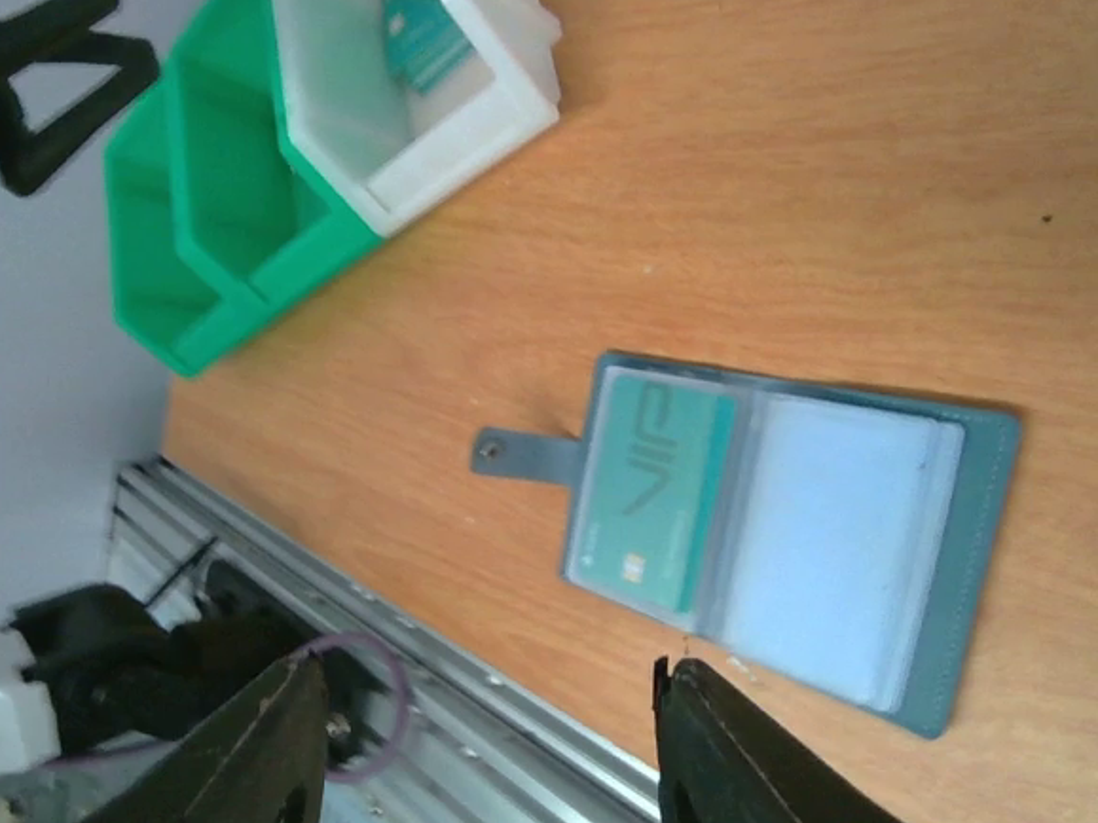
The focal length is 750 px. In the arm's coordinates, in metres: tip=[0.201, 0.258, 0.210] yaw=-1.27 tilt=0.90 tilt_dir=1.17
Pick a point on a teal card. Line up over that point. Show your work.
Teal card: at (662, 429)
Going straight down, the gripper lands at: (918, 577)
Gap right in the picture ≈ -0.087 m
Gap up in the picture ≈ 0.052 m
Picture right, in the arm's axes = (cos(yaw), sin(yaw)) = (cos(-1.27), sin(-1.27)) = (0.296, -0.955)
Picture up, in the arm's axes = (-sin(yaw), cos(yaw)) = (0.955, 0.296)
Move = gap right · picture right + gap up · picture up = -0.087 · (0.296, -0.955) + 0.052 · (0.955, 0.296) = (0.024, 0.098) m
Target = tip + move = (0.201, 0.258) + (0.024, 0.098) = (0.225, 0.356) m
Distance to move = √(0.024² + 0.098²) = 0.101 m
Lined up already (within 0.02 m)? 0.101 ≥ 0.02, so no
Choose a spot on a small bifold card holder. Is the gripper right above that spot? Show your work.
Small bifold card holder: at (805, 524)
Going straight down, the gripper lands at: (918, 577)
Gap right in the picture ≈ -0.035 m
Gap up in the picture ≈ 0.016 m
Picture right, in the arm's axes = (cos(yaw), sin(yaw)) = (cos(-1.27), sin(-1.27)) = (0.296, -0.955)
Picture up, in the arm's axes = (-sin(yaw), cos(yaw)) = (0.955, 0.296)
Move = gap right · picture right + gap up · picture up = -0.035 · (0.296, -0.955) + 0.016 · (0.955, 0.296) = (0.005, 0.038) m
Target = tip + move = (0.201, 0.258) + (0.005, 0.038) = (0.206, 0.296) m
Distance to move = √(0.005² + 0.038²) = 0.038 m
Lined up (within 0.02 m)? 0.038 ≥ 0.02, so no
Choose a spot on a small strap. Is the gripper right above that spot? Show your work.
Small strap: at (514, 456)
Going straight down, the gripper lands at: (918, 577)
Gap right in the picture ≈ -0.152 m
Gap up in the picture ≈ 0.043 m
Picture right, in the arm's axes = (cos(yaw), sin(yaw)) = (cos(-1.27), sin(-1.27)) = (0.296, -0.955)
Picture up, in the arm's axes = (-sin(yaw), cos(yaw)) = (0.955, 0.296)
Move = gap right · picture right + gap up · picture up = -0.152 · (0.296, -0.955) + 0.043 · (0.955, 0.296) = (-0.004, 0.158) m
Target = tip + move = (0.201, 0.258) + (-0.004, 0.158) = (0.197, 0.416) m
Distance to move = √((-0.004)² + 0.158²) = 0.158 m
Lined up (within 0.02 m)? 0.158 ≥ 0.02, so no
